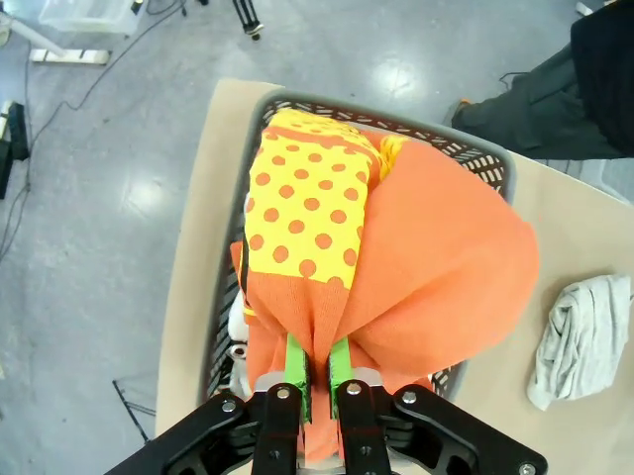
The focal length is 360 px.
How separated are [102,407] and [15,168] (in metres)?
1.20

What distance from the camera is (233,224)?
27.7 cm

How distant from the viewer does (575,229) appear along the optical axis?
0.40 meters

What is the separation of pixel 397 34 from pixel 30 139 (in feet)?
5.47

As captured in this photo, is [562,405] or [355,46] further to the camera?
[355,46]

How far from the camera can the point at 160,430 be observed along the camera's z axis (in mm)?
419

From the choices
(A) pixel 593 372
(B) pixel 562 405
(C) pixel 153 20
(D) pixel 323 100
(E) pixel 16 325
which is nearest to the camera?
(D) pixel 323 100

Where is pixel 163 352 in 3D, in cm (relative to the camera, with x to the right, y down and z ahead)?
(-19.3, 14.4, 40.9)

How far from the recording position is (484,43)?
121.3 centimetres

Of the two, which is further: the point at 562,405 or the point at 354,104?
the point at 562,405

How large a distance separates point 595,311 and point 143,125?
4.785 feet

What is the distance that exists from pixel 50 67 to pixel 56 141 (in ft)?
1.29

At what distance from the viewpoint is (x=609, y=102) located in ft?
1.31

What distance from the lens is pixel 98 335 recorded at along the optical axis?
129.0 cm

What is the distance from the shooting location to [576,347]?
364 millimetres

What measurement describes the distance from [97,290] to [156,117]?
0.74 m

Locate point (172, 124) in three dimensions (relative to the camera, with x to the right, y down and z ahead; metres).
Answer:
(-0.543, -0.433, 1.233)

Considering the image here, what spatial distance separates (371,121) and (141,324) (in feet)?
4.37

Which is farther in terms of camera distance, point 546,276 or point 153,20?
point 153,20

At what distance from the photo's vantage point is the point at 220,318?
0.28 m

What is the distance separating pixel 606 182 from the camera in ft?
4.02

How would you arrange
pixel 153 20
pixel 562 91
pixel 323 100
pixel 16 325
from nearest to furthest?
1. pixel 323 100
2. pixel 562 91
3. pixel 153 20
4. pixel 16 325

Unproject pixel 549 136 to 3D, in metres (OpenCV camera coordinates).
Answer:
(0.477, -0.210, 0.603)
